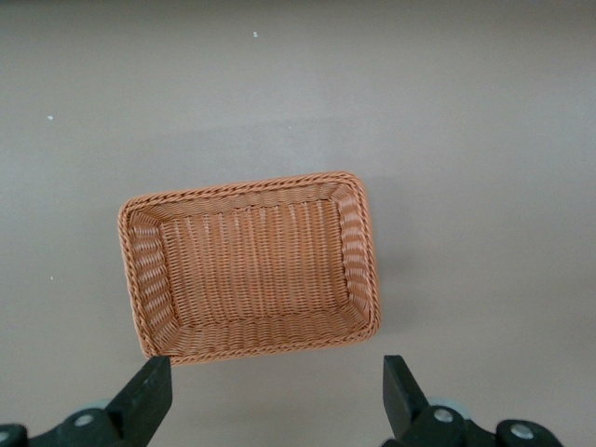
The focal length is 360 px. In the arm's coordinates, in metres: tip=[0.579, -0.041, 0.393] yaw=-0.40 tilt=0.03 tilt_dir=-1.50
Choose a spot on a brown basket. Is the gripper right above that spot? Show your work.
Brown basket: pixel (362, 251)
Where the gripper would land: (291, 240)
Offset right in the image ≈ 0.100 m
Offset up in the image ≈ -0.011 m
Image right, in the arm's axes = (cos(yaw), sin(yaw)) = (cos(-0.40), sin(-0.40)) = (0.921, -0.389)
Image up, in the arm's axes = (-sin(yaw), cos(yaw)) = (0.389, 0.921)
Move = offset right × image right + offset up × image up = 0.100 × (0.921, -0.389) + (-0.011) × (0.389, 0.921) = (0.088, -0.049) m
Goal = tip + move = (0.579, -0.041) + (0.088, -0.049) = (0.667, -0.090) m
Distance to move = √(0.088² + (-0.049)²) = 0.101 m
Lined up (within 0.02 m)? 0.101 ≥ 0.02, so no
